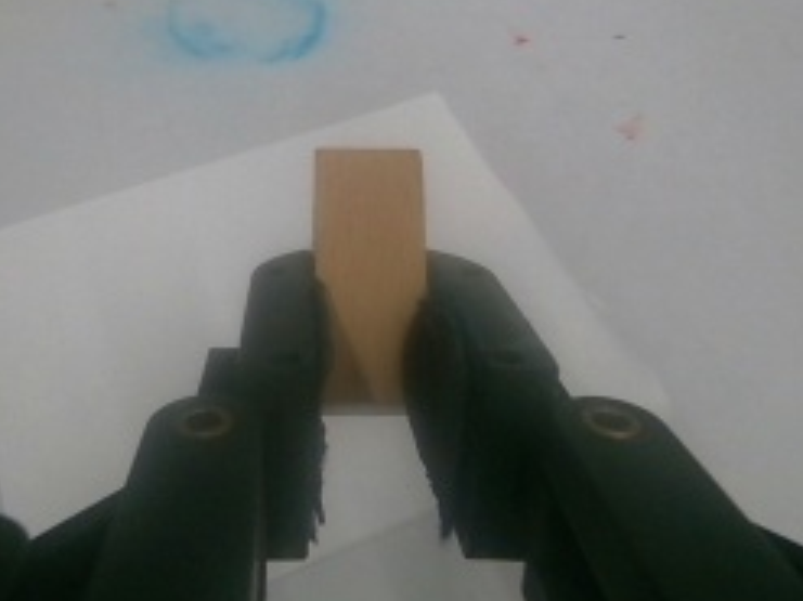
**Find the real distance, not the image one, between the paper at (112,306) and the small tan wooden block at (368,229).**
Approximately 9.7 cm.

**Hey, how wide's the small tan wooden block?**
Approximately 1.5 cm.

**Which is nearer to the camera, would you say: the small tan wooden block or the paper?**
The small tan wooden block.

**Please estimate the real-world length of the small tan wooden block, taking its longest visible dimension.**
Approximately 3.6 cm.

